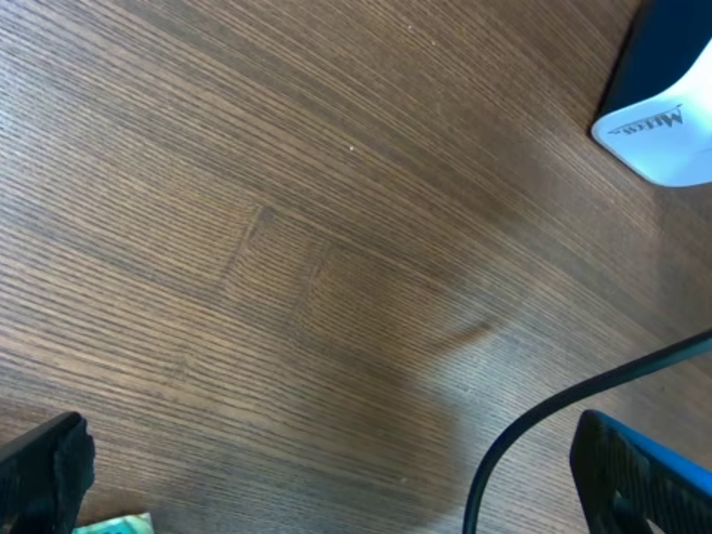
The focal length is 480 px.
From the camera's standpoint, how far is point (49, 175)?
0.17 metres

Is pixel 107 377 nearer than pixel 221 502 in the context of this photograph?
Yes

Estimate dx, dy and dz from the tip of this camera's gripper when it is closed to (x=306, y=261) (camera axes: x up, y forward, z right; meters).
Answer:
(0.036, 0.128, -0.018)

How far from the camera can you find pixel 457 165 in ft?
0.84

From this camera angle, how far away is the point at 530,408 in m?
0.28

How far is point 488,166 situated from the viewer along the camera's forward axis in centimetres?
26.5

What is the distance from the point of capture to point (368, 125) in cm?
23.1

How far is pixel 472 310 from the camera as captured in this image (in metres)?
0.27

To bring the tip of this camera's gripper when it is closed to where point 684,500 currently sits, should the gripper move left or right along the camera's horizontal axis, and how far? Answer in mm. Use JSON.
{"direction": "right", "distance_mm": 51}

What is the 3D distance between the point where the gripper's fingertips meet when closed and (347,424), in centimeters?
15.2

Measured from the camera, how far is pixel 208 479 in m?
0.21

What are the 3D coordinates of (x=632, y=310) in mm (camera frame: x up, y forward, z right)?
(-29, 328, 184)

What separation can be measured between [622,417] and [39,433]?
35.4cm

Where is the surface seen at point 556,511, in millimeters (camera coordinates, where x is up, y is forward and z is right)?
(-157, 313, 129)

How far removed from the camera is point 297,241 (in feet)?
0.72

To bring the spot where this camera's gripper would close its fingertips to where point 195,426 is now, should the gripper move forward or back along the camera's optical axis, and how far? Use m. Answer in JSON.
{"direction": "forward", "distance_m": 0.112}

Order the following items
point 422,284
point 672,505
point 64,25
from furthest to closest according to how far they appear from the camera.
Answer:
1. point 422,284
2. point 64,25
3. point 672,505

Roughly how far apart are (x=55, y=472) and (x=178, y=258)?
0.12 m

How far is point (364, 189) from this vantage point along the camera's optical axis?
233 mm

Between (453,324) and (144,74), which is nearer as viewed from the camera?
(144,74)

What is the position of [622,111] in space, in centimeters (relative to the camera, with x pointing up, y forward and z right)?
(8.4, 26.5, 14.3)

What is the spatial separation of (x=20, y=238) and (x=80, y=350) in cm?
4.8

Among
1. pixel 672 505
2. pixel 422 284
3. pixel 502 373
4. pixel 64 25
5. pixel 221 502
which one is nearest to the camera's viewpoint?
pixel 672 505

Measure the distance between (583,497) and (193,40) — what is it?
0.20m

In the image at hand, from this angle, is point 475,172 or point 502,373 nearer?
point 475,172

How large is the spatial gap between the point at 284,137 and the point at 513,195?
0.447 feet

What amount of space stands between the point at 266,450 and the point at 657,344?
0.28 meters
